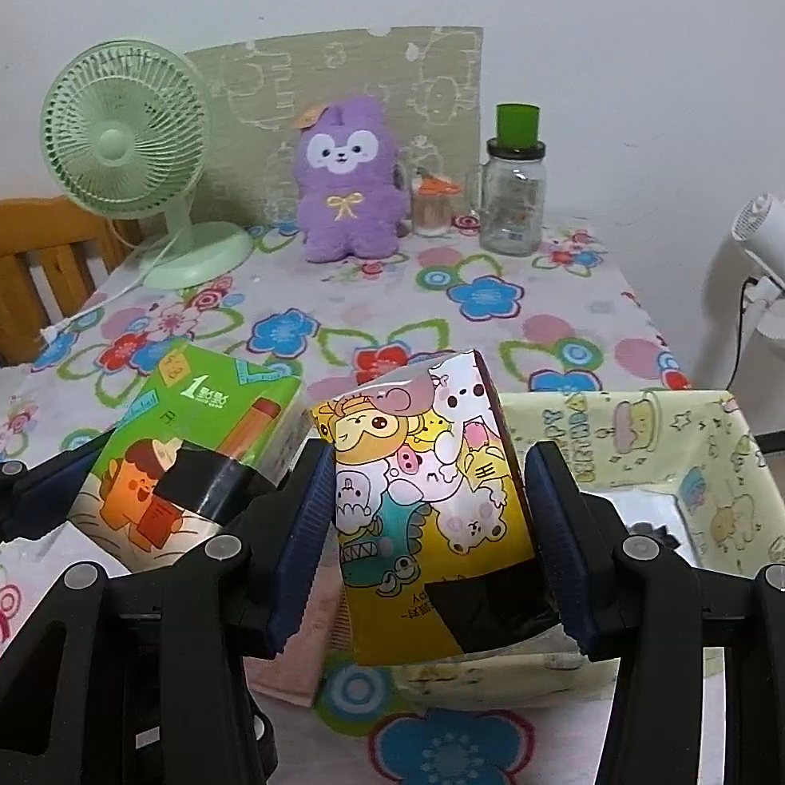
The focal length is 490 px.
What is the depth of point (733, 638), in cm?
6.1
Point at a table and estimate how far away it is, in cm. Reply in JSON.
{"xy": [355, 318], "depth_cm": 51.5}
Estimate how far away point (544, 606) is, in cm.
9.3
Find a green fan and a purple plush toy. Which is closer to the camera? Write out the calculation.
Green fan: at (132, 150), depth ≈ 43.3 cm
Purple plush toy: at (347, 190), depth ≈ 58.5 cm
Compare the depths: 43.3 < 58.5
Closer to the camera: green fan
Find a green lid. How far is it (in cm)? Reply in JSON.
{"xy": [518, 127], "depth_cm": 53.5}
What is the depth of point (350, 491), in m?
0.113
